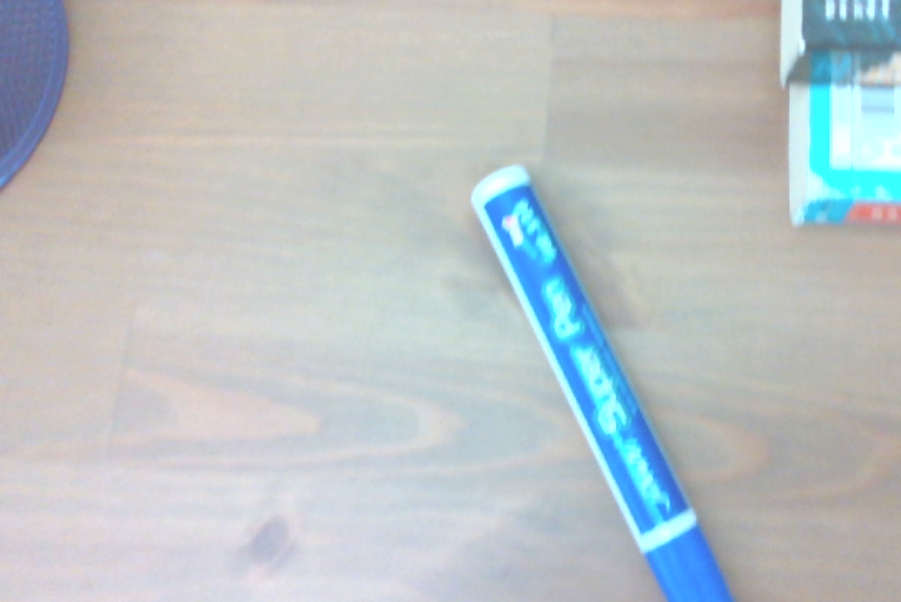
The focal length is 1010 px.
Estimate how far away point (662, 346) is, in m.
0.284
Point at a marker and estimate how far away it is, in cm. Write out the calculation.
Position in the image: (587, 381)
Endpoints: (590, 445), (645, 418)
Apparent span = sqrt((645 - 590)**2 + (445 - 418)**2) = 61 px
Physical span ~ 1.6 cm
Distance = focal length * physical span / apparent span = 1010 * 1.6 / 61 = 26.5 cm
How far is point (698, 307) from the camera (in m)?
0.286
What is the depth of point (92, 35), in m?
0.312
